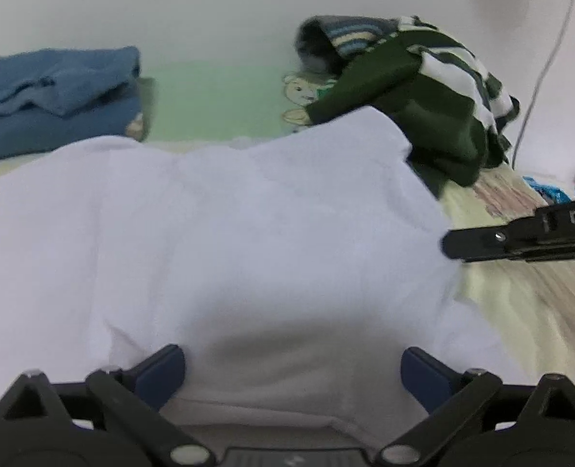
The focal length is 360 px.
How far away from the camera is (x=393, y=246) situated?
0.715 ft

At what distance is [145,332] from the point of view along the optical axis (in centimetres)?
15.7

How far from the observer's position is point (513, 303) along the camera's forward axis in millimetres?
226

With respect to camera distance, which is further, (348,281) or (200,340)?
(348,281)

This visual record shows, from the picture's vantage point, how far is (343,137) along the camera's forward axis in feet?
0.884

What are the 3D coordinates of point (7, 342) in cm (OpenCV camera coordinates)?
(-14.2, 5.1, 13.3)

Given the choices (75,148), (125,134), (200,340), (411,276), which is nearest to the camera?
(200,340)

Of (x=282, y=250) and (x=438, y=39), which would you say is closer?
(x=282, y=250)

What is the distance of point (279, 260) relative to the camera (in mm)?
199

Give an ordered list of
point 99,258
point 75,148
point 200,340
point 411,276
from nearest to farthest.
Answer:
point 200,340 → point 99,258 → point 411,276 → point 75,148

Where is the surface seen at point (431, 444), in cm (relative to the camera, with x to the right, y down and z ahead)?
(2.9, 4.1, 5.8)

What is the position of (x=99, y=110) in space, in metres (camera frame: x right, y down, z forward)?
(-0.171, -0.115, 0.281)

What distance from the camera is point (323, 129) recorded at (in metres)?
0.275

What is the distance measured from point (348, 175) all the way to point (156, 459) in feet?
0.731

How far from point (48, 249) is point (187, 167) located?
0.106m

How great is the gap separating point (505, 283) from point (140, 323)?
25.6cm

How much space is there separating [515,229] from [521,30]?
2.278ft

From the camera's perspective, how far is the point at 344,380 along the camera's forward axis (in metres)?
0.156

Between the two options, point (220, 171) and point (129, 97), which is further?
point (129, 97)

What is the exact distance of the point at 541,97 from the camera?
0.698 m

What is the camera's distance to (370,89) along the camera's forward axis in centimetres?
34.9

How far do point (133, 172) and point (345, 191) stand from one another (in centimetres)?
14.4
